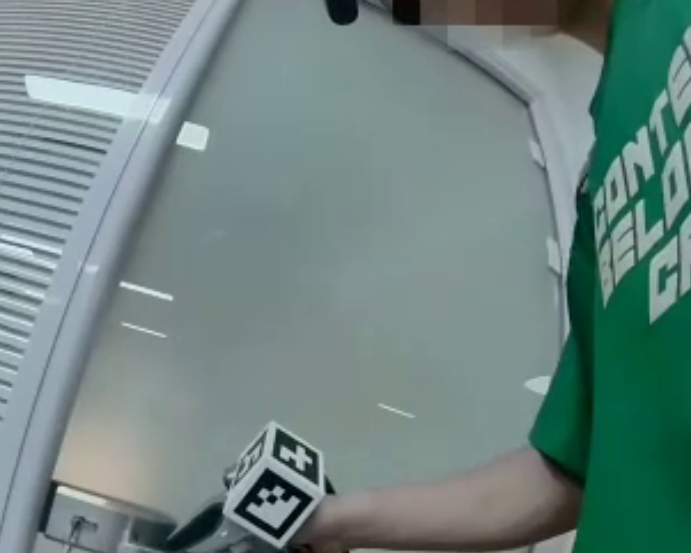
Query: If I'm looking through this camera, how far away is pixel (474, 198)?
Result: 74.7 cm
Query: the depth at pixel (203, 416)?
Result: 36.0 cm
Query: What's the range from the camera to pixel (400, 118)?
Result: 73.6 cm
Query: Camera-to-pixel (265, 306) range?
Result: 45.1 cm
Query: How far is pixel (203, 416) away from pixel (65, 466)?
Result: 17.9 cm
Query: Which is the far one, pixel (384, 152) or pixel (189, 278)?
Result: Pixel (384, 152)
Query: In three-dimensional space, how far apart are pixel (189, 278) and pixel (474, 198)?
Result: 57.4 cm
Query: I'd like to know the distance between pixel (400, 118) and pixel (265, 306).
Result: 49.8 cm
